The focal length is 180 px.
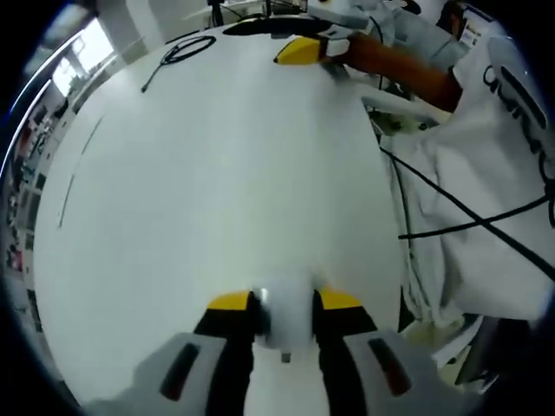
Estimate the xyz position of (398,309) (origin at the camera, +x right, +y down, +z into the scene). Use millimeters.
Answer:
(99, 87, 113)

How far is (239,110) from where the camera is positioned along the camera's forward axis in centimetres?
19.0

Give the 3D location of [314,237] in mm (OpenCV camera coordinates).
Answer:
(25, 23, 139)

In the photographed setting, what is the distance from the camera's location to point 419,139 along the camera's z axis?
9.55 inches

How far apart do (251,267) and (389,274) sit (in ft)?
0.371

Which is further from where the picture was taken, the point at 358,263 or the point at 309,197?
the point at 309,197

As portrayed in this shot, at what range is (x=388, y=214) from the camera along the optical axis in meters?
0.141

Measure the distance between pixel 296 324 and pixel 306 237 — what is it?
0.230ft

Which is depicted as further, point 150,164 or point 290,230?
point 150,164

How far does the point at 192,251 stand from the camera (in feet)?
0.458

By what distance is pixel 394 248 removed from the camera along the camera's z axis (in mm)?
131

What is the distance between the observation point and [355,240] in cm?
13.6

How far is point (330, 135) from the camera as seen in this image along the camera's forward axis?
0.171 m

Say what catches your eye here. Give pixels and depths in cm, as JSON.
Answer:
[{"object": "white charger adapter", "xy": [285, 322], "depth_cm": 8.3}]

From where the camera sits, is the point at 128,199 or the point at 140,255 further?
the point at 128,199

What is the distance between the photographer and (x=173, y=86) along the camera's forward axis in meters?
0.233

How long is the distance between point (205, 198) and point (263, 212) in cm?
5.6

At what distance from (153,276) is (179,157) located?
128 mm
